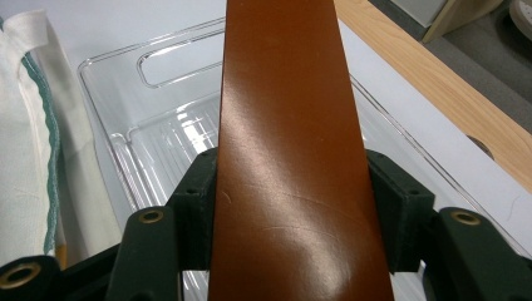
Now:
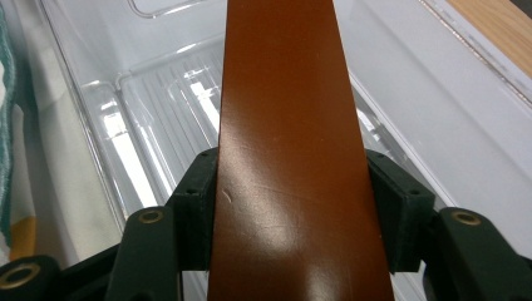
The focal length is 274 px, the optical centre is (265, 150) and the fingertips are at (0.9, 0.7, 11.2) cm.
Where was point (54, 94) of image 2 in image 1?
[77, 146]
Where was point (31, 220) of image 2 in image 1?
[64, 247]
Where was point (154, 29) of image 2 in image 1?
[159, 95]
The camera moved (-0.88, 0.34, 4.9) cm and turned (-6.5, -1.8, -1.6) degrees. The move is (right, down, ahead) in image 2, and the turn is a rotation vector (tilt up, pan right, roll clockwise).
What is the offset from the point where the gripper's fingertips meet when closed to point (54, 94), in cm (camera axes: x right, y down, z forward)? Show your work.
Same point in image 1: (77, 146)
Lens distortion: small
Without the rotation = (77, 146) rotated by (6.5, 1.8, 1.6) degrees = (88, 110)
Disparity in x = 88 - 54 = 34 px
Pixels from centre = 88 - 265 = -177 px
Depth = (focal length * move right - pixels from centre * move ahead) / disparity = (274 * (-0.88) - (-177) * 4.9) / 34 = (-241.12 - (-867.3)) / 34 = 626.18 / 34 = 18.4 cm
Right of the camera = (x - centre x) * depth / focal length = (54 - 265) * 18.4 / 274 = -14.2 cm
Down from the camera = (y - centre y) * depth / focal length = (94 - 150) * 18.4 / 274 = -3.8 cm
From the fingertips = (right, down, depth) - fingertips = (-14.2, -3.8, 18.4) - (0.9, 0.7, 11.2) = (-15.1, -4.5, 7.2) cm
Between the fingers? no
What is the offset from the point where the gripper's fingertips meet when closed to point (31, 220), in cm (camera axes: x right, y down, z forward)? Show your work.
Same point in image 1: (64, 247)
Lens distortion: small
Without the rotation = (64, 247) rotated by (6.5, 1.8, 1.6) degrees = (81, 206)
Disparity in x = 81 - 31 = 50 px
Pixels from centre = 81 - 265 = -184 px
Depth = (focal length * move right - pixels from centre * move ahead) / disparity = (274 * (-0.88) - (-184) * 4.9) / 50 = (-241.12 - (-901.6)) / 50 = 660.48 / 50 = 13.2 cm
Right of the camera = (x - centre x) * depth / focal length = (31 - 265) * 13.2 / 274 = -11.3 cm
Down from the camera = (y - centre y) * depth / focal length = (220 - 150) * 13.2 / 274 = 3.4 cm
From the fingertips = (right, down, depth) - fingertips = (-11.3, 3.4, 13.2) - (0.9, 0.7, 11.2) = (-12.2, 2.7, 2.0) cm
Between the fingers? no
